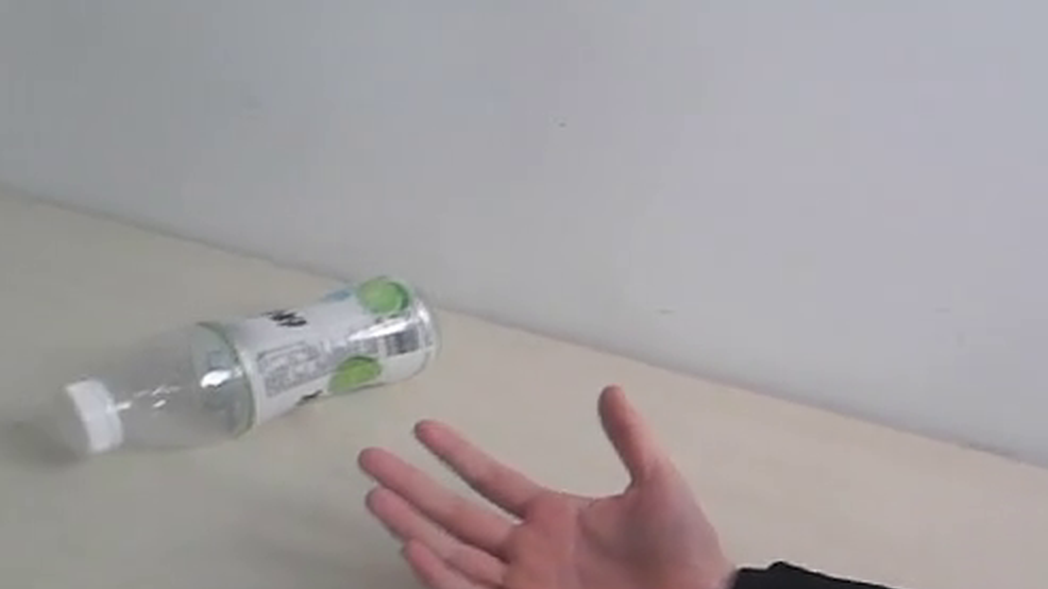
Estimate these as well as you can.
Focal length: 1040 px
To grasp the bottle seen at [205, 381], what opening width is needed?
About 6.1 cm, judging by the image.
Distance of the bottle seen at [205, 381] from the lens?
It's 61.2 cm away.
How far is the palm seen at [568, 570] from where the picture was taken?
It's about 47.3 cm away.
